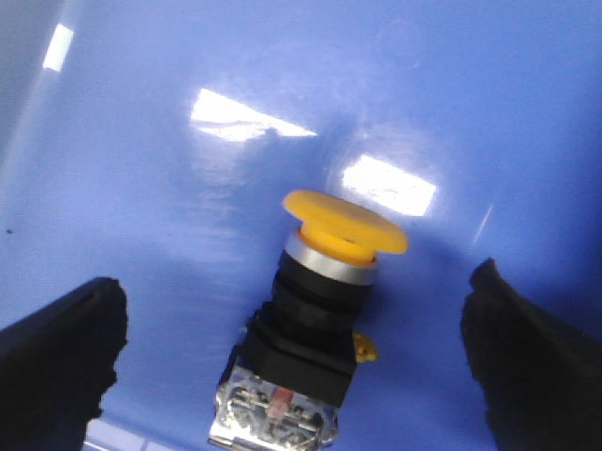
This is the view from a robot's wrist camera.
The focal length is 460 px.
Q: need distance the surface at column 358, row 296 to the button @ column 315, row 310
Answer in a sentence.
A: The 3D distance between the surface at column 358, row 296 and the button @ column 315, row 310 comes to 0.5 inches.
Q: what is distance of the button @ column 315, row 310 to the camera
Answer in a sentence.
A: The depth of the button @ column 315, row 310 is 5.1 inches.
Q: Estimate the distance from the camera to the surface at column 585, row 335. Answer in a sentence.
A: The distance from the camera to the surface at column 585, row 335 is 3.1 inches.
Q: The surface at column 379, row 171 — depth? Answer in a sentence.
A: From the viewpoint of this photo, the surface at column 379, row 171 is 5.9 inches away.
Q: Would you say the surface at column 259, row 260 sits under 9 inches away from the camera? (yes/no)
A: Yes.
Q: What's the distance to the surface at column 358, row 296 from the camera position? Answer in a sentence.
A: By my estimate, the surface at column 358, row 296 is 5.1 inches from the camera.
Q: Looking at this photo, what's the depth of the surface at column 55, row 32? Answer in a sentence.
A: The surface at column 55, row 32 is at a depth of 5.8 inches.
